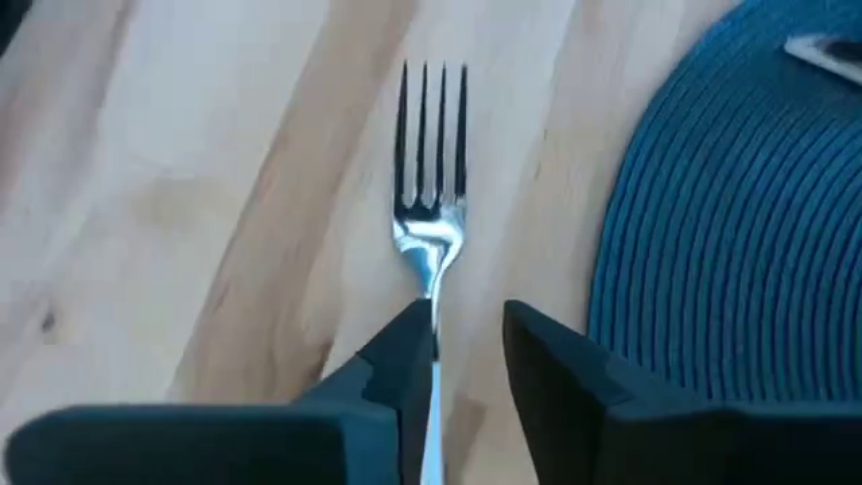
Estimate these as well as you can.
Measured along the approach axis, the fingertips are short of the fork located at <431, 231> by 4.8 cm.
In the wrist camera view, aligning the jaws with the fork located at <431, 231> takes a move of 1.1 cm left and 0.8 cm up.
